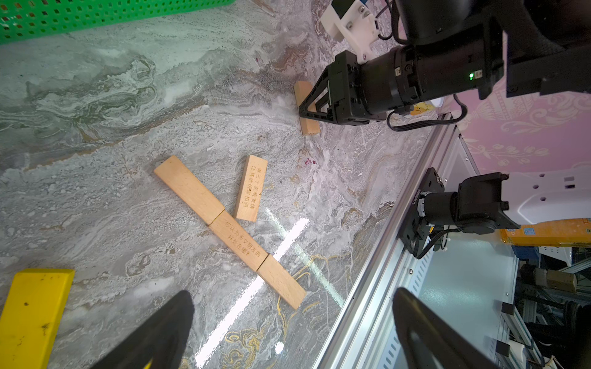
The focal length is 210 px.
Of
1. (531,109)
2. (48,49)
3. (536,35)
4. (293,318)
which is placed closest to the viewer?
(536,35)

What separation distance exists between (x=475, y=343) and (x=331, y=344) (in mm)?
480

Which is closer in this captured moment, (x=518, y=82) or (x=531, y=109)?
(x=518, y=82)

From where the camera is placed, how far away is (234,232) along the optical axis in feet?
0.77

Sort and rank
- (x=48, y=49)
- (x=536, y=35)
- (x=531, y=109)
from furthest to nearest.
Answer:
(x=531, y=109) → (x=48, y=49) → (x=536, y=35)

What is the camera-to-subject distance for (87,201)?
18.7cm

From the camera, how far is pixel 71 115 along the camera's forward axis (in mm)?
187

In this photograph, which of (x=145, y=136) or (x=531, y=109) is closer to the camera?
(x=145, y=136)

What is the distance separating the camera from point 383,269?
0.38 metres

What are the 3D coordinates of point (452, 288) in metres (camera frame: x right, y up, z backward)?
(0.377, -0.237, -0.487)

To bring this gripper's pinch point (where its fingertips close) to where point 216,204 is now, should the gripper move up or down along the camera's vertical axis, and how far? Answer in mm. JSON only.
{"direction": "up", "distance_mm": 26}

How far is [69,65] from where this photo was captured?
0.19 m

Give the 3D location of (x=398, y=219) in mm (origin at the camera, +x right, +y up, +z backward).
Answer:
(209, -72, -413)

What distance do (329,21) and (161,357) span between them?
312 mm

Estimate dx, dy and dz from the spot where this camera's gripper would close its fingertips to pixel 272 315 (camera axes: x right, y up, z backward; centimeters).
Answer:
(-2.6, -10.8, -16.7)

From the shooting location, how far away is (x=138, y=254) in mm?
201

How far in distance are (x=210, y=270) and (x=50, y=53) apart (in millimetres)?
242

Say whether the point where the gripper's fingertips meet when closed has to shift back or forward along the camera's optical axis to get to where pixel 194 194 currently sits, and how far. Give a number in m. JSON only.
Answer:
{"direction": "forward", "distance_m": 0.124}

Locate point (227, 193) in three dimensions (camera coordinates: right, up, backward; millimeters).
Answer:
(-79, -14, -251)

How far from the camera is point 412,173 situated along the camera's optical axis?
460 millimetres

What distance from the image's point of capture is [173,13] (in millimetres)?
235

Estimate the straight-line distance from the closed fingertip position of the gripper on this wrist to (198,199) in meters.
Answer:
0.16

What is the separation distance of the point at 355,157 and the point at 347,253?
156mm

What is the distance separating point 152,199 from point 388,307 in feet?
1.31

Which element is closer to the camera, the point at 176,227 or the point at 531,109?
the point at 176,227

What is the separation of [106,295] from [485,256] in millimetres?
845

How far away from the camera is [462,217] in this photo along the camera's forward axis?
0.36 metres
